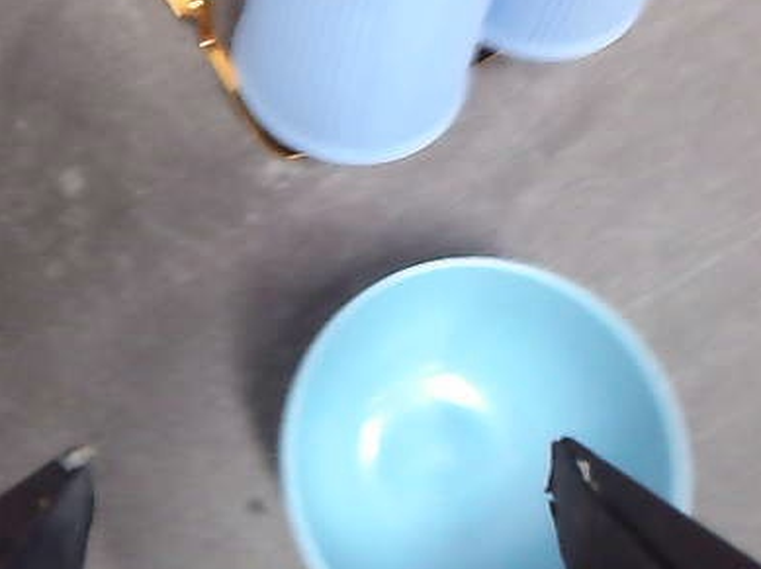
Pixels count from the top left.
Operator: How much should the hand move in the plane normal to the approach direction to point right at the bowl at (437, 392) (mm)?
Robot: 40 millimetres to the right, 86 millimetres down.
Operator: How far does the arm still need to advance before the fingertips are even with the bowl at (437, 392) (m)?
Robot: 0.176 metres forward.
